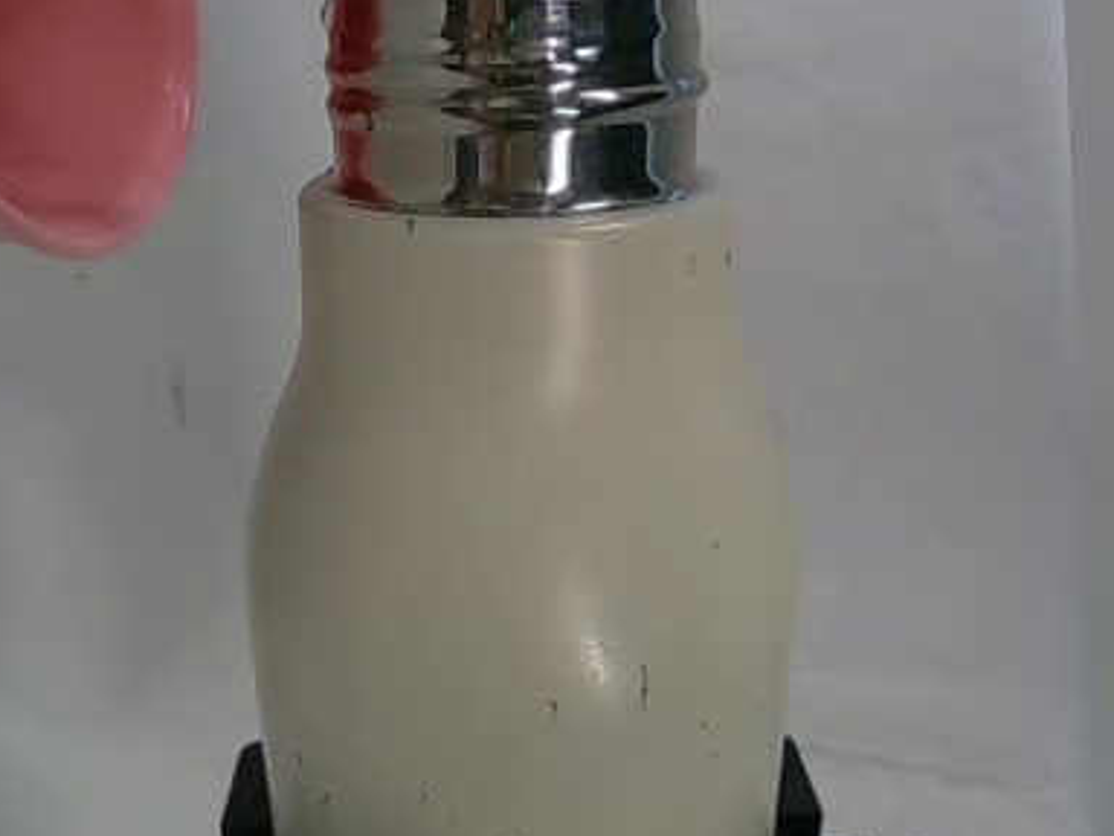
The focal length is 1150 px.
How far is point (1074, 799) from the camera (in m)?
0.463
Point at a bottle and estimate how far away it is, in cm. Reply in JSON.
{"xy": [526, 573], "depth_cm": 11.5}
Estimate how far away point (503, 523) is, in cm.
11.5
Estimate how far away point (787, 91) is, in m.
0.523
